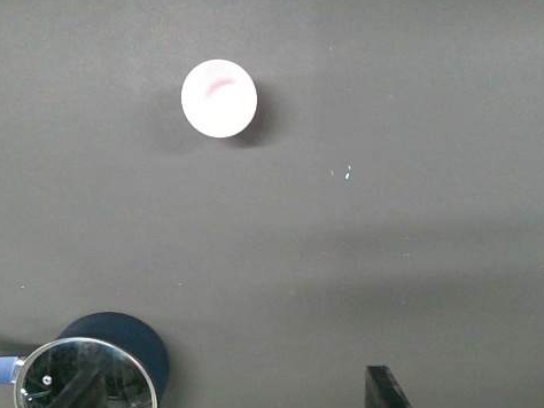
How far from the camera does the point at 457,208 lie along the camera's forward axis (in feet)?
1.82

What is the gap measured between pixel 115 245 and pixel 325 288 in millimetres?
278

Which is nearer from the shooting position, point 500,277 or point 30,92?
point 30,92

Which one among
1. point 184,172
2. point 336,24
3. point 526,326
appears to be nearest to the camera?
point 336,24

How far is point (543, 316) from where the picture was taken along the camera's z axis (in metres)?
0.58

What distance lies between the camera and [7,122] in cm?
53.9

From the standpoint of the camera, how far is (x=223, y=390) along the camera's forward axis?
1.993ft

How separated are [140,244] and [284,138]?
22.7cm

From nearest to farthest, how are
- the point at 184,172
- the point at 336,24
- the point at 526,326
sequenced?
the point at 336,24 < the point at 184,172 < the point at 526,326

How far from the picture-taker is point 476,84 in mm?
528

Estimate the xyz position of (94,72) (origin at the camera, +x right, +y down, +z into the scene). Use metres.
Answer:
(-0.209, -0.155, 0.528)

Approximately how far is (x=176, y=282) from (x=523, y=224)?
0.45 meters

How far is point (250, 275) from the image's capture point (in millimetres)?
575

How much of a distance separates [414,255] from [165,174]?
0.33 meters

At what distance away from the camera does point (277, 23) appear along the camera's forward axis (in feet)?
1.70

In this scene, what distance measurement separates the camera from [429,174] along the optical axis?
0.55 m

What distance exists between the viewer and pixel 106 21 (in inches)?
20.37

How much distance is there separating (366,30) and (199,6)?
19.2 cm

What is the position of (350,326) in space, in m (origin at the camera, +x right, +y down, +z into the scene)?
(0.105, 0.164, 0.587)

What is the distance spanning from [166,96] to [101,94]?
78 mm

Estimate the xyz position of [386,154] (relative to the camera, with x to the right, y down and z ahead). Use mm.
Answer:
(138, -60, 544)

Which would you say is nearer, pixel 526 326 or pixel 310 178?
pixel 310 178

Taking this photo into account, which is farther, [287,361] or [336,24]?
[287,361]
